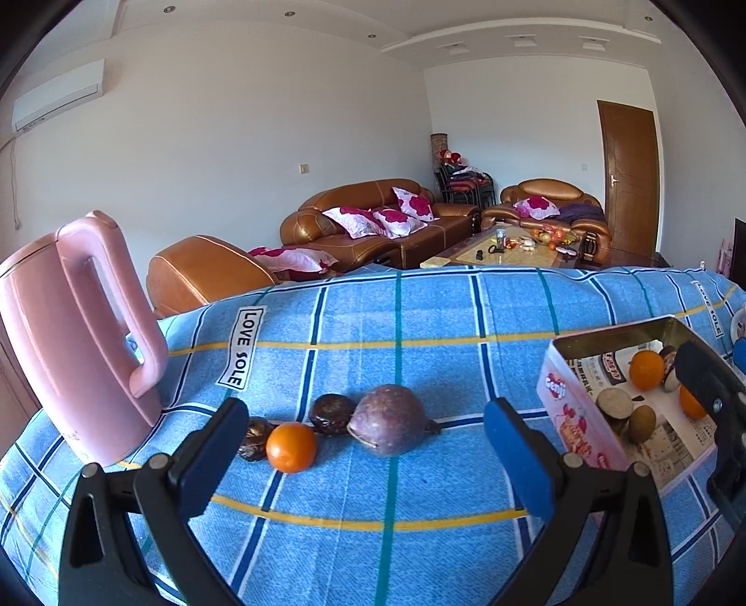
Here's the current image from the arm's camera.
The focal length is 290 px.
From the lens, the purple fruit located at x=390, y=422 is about 6.3 inches away.
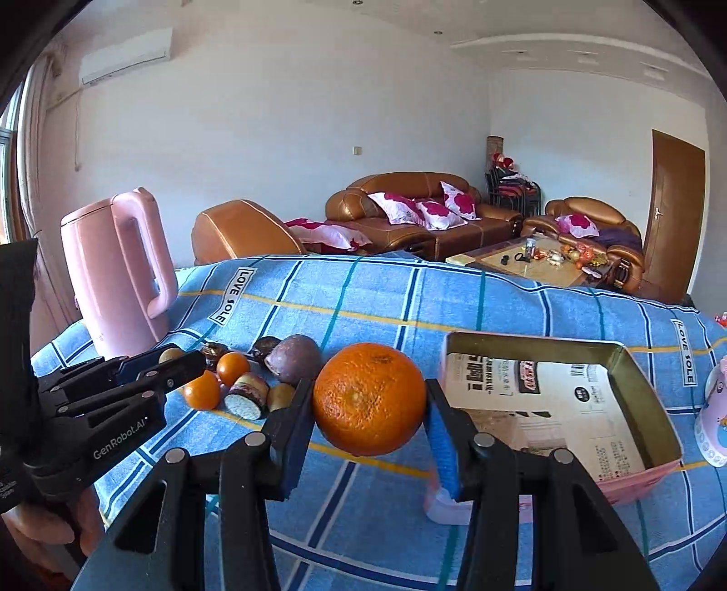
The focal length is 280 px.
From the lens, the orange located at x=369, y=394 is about 3.8 inches away.
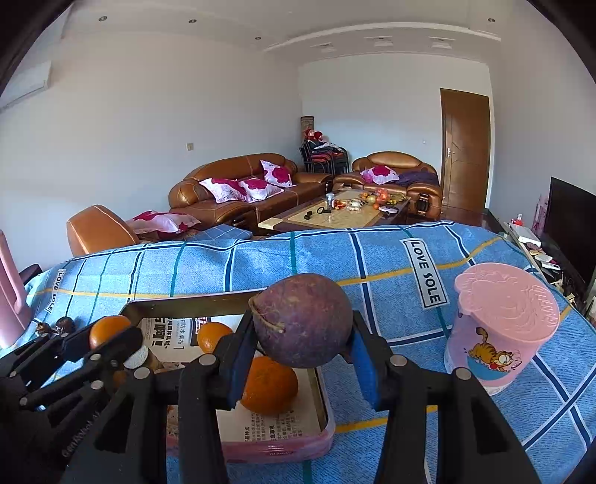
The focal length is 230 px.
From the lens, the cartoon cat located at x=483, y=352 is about 4.5 inches away.
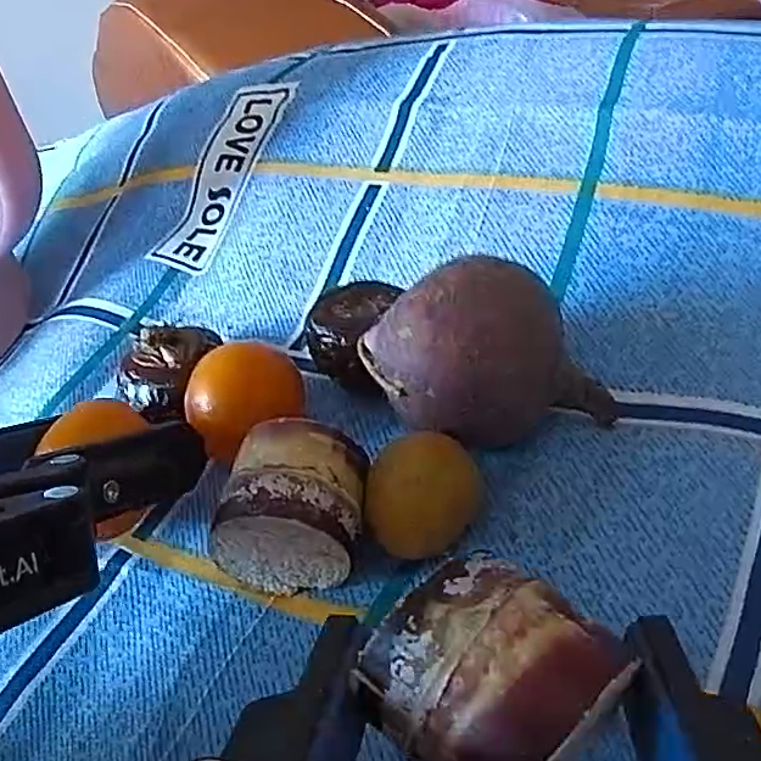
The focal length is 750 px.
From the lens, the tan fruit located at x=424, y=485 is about 6.4 inches away.
